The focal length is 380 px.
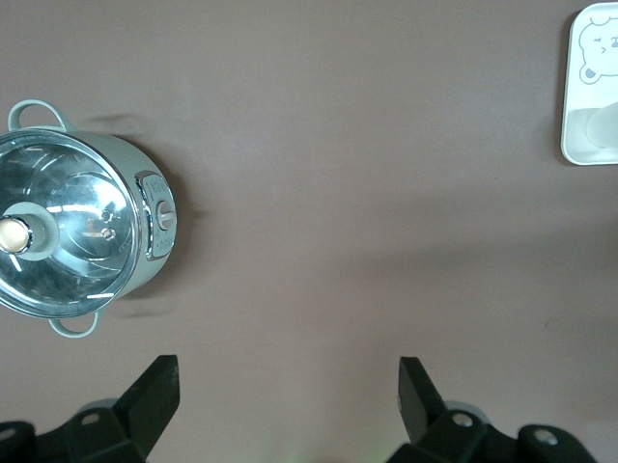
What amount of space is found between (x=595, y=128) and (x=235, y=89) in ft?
1.777

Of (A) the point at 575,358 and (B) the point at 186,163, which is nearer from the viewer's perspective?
(B) the point at 186,163

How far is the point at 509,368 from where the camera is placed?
2.057ft

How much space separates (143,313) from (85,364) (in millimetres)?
145

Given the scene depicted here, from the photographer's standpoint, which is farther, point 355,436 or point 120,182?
point 355,436

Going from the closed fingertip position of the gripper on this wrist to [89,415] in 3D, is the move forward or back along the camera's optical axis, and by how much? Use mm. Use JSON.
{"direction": "back", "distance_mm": 59}

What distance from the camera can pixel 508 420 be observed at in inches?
25.34

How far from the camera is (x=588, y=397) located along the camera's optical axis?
2.076 ft

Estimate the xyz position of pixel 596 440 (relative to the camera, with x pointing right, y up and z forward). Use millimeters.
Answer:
(493, -355, 646)

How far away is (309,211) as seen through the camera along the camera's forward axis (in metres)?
0.590

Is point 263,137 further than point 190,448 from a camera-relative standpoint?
No

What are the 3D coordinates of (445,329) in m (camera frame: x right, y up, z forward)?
(0.221, -0.156, 0.618)

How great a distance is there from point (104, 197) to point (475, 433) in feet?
1.859

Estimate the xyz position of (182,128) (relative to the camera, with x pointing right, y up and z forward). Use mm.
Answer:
(-200, 164, 572)

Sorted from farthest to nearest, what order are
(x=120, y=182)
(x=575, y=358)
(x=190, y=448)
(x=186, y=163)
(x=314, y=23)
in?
(x=190, y=448)
(x=575, y=358)
(x=186, y=163)
(x=314, y=23)
(x=120, y=182)

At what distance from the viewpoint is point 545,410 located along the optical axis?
25.15 inches

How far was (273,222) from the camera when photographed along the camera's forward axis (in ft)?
1.950

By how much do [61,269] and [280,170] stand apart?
13.97 inches

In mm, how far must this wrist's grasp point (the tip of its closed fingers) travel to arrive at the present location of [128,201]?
373

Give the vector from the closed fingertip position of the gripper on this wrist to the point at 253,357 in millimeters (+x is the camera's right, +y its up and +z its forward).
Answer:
(-89, -145, 471)

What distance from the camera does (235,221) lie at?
1.954 ft

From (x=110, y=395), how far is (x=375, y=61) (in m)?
0.711

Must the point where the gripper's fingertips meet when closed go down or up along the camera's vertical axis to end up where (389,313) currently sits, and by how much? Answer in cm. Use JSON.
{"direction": "down", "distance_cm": 6.5}

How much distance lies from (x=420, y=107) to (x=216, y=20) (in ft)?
1.071

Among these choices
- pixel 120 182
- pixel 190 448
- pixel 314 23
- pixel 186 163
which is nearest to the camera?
pixel 120 182

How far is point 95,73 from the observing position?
0.561m

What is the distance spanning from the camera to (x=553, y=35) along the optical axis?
53.6cm
